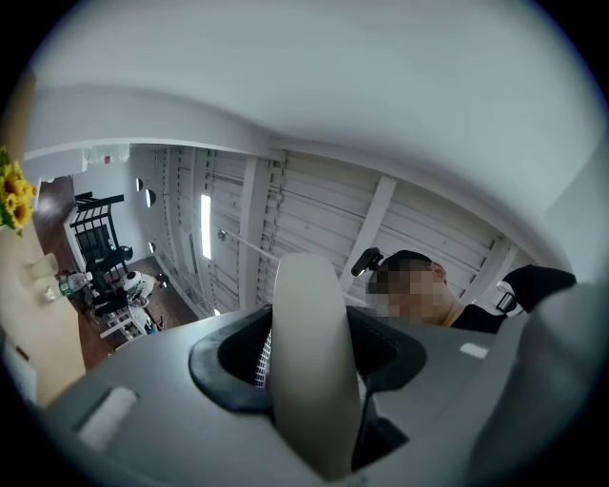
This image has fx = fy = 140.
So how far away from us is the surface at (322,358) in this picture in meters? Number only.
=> 0.08
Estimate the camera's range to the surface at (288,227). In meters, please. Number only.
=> 2.23
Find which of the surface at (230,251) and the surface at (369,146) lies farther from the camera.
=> surface at (230,251)
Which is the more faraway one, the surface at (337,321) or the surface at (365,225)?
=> surface at (365,225)
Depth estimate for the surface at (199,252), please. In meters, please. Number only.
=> 3.43
